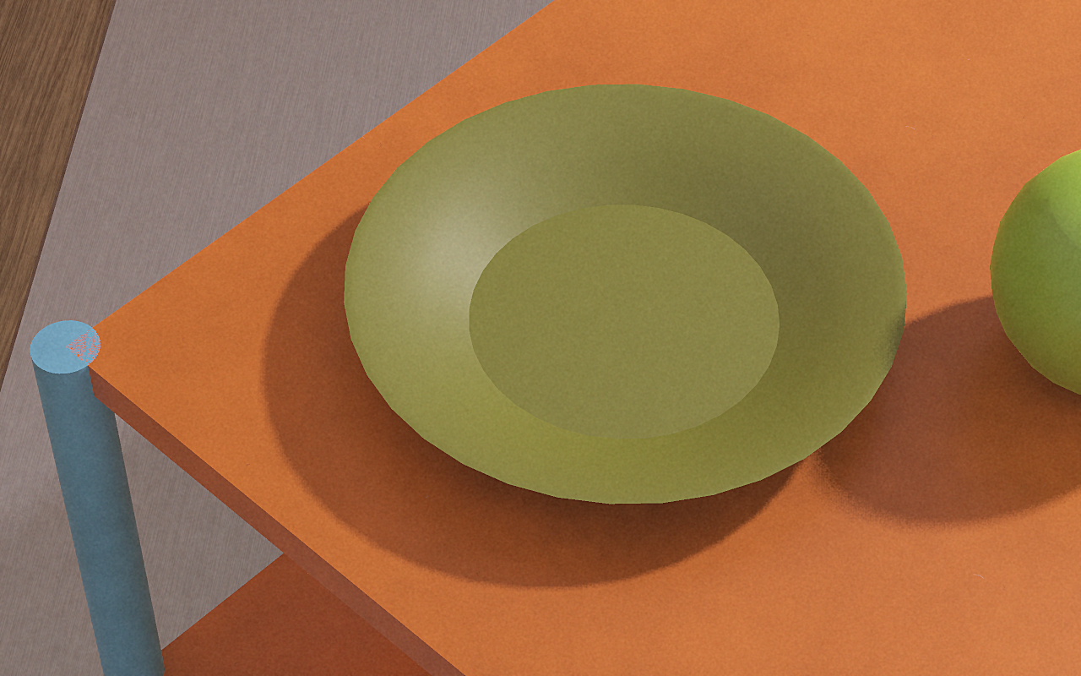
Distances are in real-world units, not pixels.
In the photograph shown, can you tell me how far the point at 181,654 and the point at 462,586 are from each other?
212 millimetres

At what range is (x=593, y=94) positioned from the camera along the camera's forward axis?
31.60 inches

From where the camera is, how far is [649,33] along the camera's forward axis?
84.9 centimetres

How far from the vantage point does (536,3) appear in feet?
3.68

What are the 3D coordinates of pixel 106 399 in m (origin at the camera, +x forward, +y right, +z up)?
(0.765, -0.123, -0.017)

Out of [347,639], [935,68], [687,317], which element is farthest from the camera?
[347,639]

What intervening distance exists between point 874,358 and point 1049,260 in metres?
0.06

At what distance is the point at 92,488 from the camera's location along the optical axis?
79.9 cm

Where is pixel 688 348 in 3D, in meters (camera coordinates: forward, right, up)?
(0.758, 0.042, -0.003)

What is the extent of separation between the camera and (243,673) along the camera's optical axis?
88.9 cm

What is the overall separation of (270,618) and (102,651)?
0.203ft

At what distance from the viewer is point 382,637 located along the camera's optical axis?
89.8 cm

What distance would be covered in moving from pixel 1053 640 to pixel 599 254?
0.17m

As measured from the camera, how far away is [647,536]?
721mm

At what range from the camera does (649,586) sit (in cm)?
71.0

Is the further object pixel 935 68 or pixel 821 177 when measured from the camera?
pixel 935 68

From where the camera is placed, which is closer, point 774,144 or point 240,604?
point 774,144

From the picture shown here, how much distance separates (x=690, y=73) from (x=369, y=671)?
0.735ft

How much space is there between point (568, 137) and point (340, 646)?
20.3cm

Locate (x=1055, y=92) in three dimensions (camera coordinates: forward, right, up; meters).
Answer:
(0.830, 0.158, 0.075)

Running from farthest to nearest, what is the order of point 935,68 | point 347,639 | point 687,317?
point 347,639 → point 935,68 → point 687,317

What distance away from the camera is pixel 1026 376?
2.481ft
